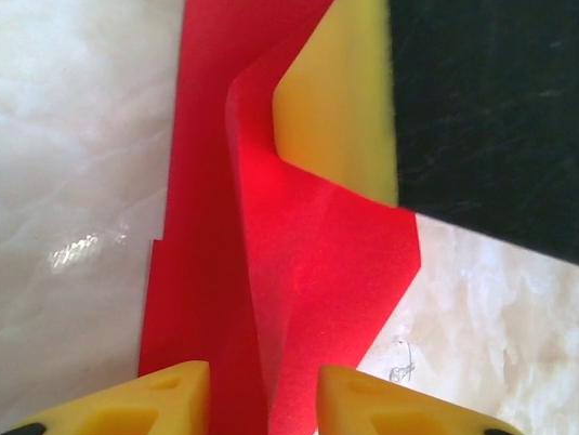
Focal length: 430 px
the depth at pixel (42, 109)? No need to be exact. Around 0.09 m
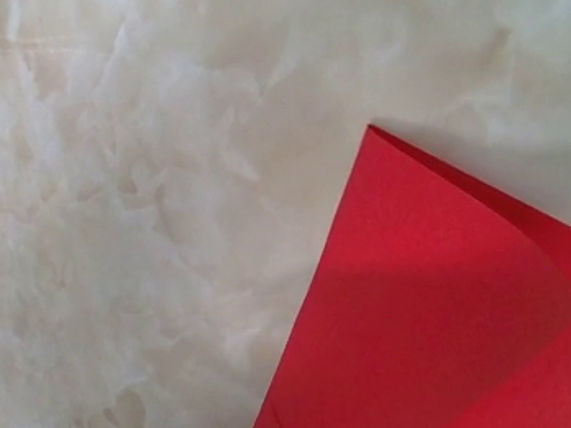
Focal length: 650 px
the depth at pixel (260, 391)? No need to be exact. Around 0.22 m
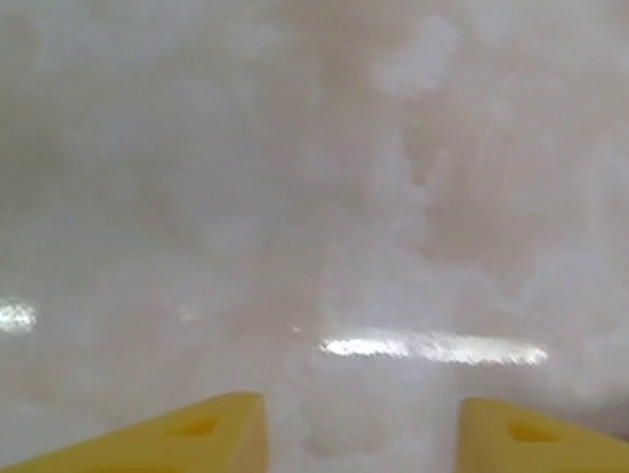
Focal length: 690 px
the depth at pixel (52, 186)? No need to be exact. Around 0.13 m
